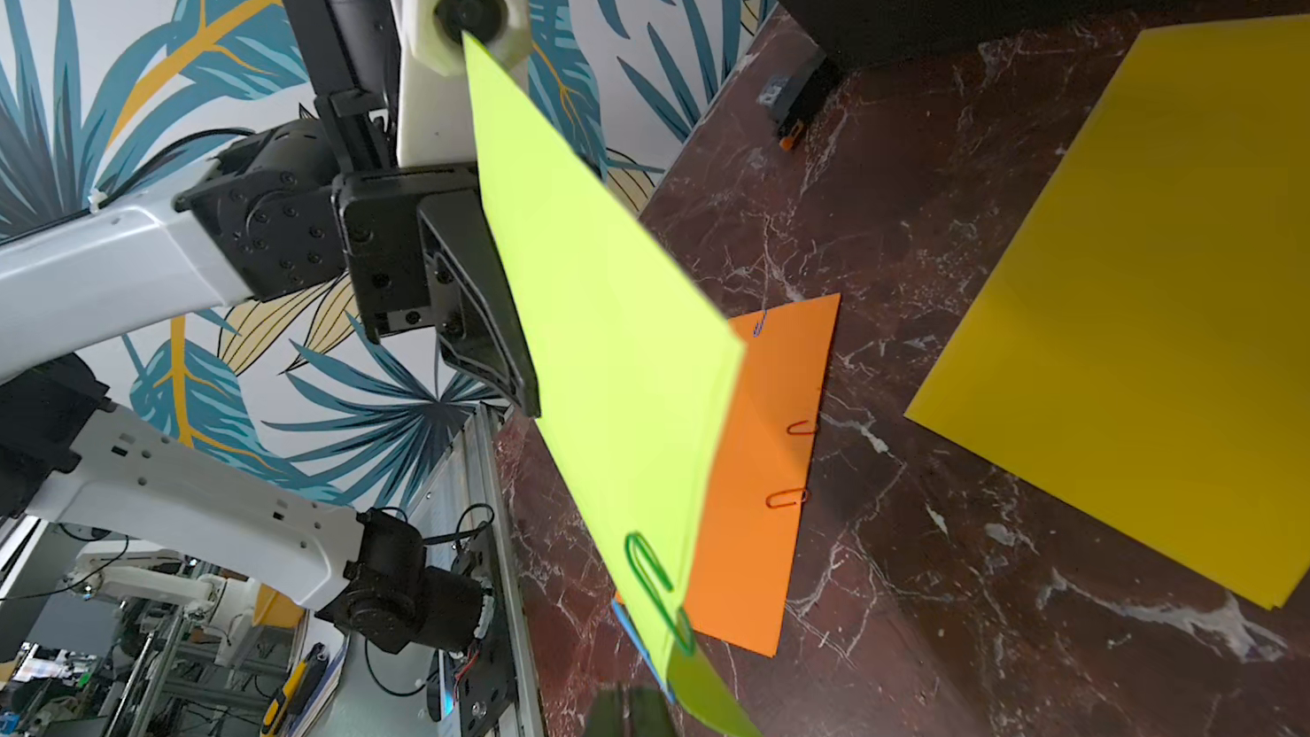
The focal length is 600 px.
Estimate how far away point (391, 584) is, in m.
0.479
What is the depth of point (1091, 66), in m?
0.312
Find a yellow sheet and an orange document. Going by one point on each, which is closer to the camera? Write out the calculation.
Yellow sheet: pixel (1217, 326), depth: about 22.8 cm
Orange document: pixel (756, 488), depth: about 37.5 cm
Depths: 22.8 < 37.5
Answer: yellow sheet
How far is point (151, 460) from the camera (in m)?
0.393
